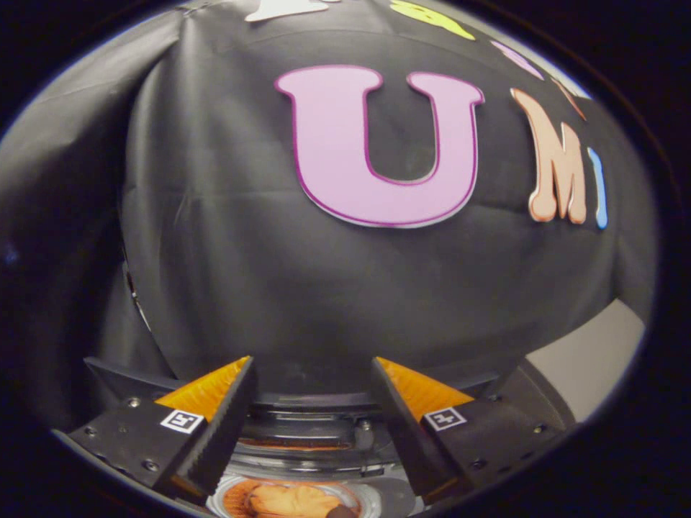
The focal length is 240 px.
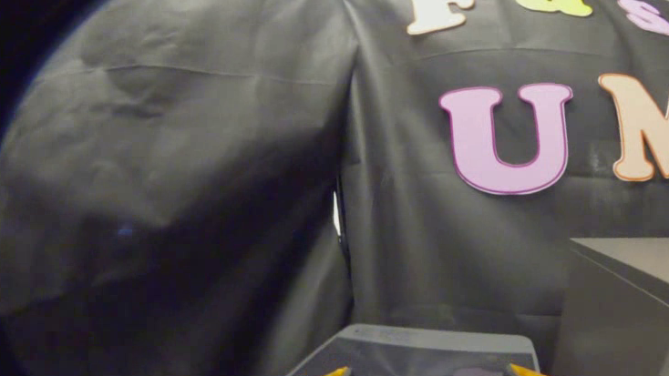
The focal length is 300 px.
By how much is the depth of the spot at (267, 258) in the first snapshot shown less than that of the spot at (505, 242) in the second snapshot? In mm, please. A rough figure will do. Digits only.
169
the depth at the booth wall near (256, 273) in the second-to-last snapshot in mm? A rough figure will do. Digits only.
322
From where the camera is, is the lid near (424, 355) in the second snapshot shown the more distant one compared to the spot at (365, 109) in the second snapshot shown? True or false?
false
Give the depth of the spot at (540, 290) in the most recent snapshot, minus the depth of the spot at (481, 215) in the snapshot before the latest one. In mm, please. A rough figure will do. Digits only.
100
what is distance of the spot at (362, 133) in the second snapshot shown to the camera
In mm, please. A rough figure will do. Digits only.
639
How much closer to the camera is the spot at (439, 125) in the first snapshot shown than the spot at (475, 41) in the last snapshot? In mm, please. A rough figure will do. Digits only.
286
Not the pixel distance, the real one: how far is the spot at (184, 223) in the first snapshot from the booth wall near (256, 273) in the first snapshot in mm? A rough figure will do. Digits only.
138
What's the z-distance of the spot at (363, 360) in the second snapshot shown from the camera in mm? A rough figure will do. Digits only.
405
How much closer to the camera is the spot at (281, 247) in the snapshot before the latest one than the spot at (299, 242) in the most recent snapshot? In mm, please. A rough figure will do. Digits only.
260
